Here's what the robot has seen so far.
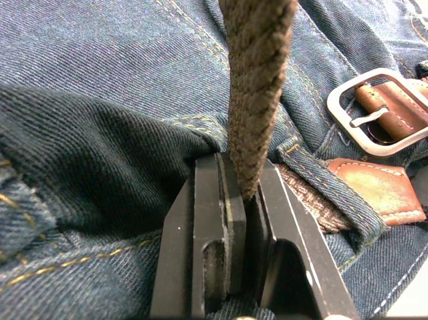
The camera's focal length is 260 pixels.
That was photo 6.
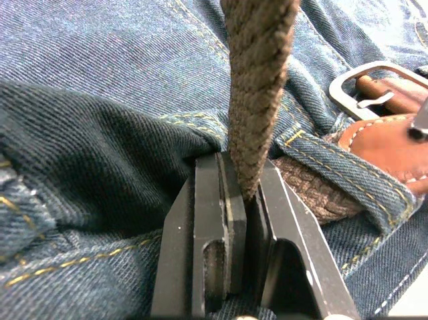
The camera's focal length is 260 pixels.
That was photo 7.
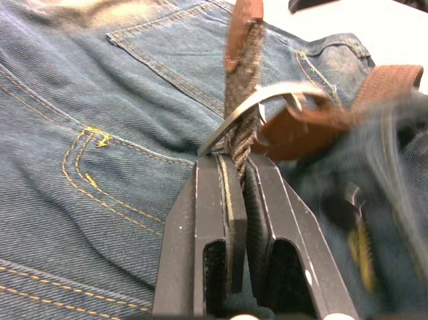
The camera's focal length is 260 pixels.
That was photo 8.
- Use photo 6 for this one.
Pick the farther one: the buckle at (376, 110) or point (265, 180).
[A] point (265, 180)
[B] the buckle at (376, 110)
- [B] the buckle at (376, 110)
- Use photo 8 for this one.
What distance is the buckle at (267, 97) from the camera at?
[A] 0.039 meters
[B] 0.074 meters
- [B] 0.074 meters
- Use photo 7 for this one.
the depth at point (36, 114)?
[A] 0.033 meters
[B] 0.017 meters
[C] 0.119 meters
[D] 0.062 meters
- [D] 0.062 meters
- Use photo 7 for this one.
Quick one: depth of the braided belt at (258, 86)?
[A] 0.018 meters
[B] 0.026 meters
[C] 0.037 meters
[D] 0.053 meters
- [D] 0.053 meters
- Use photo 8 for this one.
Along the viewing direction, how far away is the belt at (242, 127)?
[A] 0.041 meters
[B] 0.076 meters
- [B] 0.076 meters
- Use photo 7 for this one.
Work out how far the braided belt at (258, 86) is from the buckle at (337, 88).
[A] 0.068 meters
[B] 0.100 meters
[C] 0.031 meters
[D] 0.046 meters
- [B] 0.100 meters
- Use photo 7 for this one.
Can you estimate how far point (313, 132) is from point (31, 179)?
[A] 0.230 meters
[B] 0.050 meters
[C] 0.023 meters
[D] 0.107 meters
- [D] 0.107 meters
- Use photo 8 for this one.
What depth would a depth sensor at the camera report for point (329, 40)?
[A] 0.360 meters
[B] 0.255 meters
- [B] 0.255 meters
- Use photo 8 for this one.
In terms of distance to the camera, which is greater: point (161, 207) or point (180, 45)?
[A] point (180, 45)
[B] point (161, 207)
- [A] point (180, 45)
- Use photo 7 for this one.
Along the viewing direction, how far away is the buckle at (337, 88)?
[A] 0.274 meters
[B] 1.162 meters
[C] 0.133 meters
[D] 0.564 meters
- [C] 0.133 meters
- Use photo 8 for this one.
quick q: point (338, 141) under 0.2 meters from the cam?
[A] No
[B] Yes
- [B] Yes
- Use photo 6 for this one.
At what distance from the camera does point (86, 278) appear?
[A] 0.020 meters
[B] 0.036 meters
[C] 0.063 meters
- [C] 0.063 meters
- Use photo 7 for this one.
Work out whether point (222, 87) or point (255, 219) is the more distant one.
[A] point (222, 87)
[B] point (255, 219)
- [A] point (222, 87)
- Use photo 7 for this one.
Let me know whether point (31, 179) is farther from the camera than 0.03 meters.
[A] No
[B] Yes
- [B] Yes
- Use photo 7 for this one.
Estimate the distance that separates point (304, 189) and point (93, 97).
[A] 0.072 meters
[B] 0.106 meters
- [A] 0.072 meters
